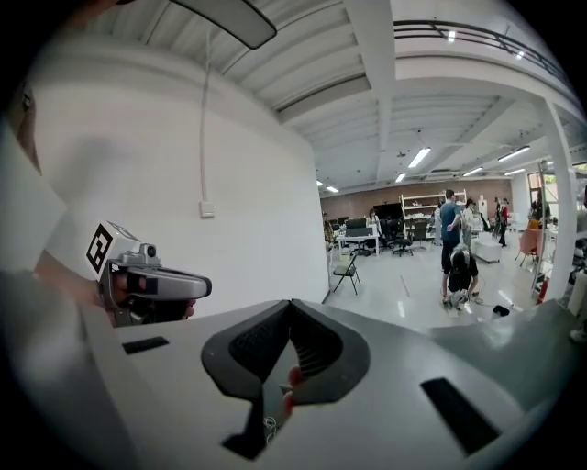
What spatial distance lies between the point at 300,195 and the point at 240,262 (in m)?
1.190

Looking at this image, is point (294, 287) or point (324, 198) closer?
point (294, 287)

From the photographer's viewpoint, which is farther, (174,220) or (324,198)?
(324,198)

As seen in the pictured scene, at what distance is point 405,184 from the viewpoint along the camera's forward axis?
4.429m

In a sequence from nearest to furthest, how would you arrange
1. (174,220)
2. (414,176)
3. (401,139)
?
1. (174,220)
2. (401,139)
3. (414,176)

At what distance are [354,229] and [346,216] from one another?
3.250 feet

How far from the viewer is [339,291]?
255.6 centimetres

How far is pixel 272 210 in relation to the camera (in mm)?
1279

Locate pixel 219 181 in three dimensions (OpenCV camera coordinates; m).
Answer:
(-0.487, -0.344, 0.821)

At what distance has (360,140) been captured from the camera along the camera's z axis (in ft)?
7.503

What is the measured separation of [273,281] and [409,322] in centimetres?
189.3

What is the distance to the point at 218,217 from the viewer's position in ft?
2.666

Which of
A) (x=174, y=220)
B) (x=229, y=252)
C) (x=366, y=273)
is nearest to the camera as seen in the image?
(x=174, y=220)

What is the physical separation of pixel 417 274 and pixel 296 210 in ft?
10.040

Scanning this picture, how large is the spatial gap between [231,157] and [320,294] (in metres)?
2.187

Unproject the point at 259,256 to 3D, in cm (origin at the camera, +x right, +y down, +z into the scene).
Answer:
(-27.8, 18.6, 109.0)

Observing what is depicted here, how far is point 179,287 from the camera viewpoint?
12.6cm

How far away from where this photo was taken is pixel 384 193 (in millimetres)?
4681

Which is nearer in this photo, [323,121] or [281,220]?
[281,220]

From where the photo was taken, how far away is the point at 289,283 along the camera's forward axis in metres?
1.418

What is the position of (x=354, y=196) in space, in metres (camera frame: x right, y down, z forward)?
(2.239, -1.349, 4.788)

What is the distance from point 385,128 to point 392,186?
3866 millimetres

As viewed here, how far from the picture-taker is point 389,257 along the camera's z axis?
3.765 m
